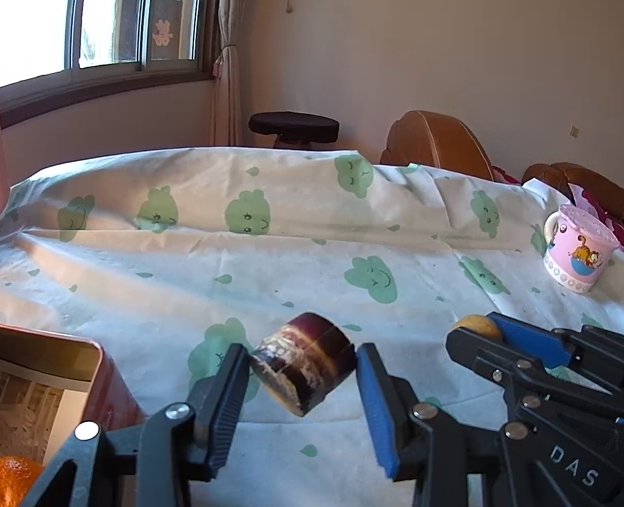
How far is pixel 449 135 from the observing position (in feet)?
3.95

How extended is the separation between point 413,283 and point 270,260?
126mm

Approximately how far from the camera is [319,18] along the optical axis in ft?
6.13

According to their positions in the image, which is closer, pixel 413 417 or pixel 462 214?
pixel 413 417

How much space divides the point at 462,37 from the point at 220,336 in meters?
2.58

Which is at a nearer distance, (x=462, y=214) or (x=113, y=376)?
(x=113, y=376)

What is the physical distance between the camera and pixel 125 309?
0.19m

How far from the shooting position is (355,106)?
2193 mm

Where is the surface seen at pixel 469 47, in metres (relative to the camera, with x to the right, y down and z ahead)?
(1.187, -1.562, 1.766)

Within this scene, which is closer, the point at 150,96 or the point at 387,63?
the point at 150,96

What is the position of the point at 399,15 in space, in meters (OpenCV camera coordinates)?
(0.652, -1.761, 1.754)

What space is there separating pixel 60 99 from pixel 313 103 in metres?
1.81

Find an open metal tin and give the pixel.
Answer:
(23, 358)

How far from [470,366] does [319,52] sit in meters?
2.45

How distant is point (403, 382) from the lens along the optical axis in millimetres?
91

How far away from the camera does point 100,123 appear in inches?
42.42

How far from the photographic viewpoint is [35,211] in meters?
0.24

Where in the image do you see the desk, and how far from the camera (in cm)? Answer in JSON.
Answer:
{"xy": [207, 270], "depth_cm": 24.2}

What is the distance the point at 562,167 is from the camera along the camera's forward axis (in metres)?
1.92
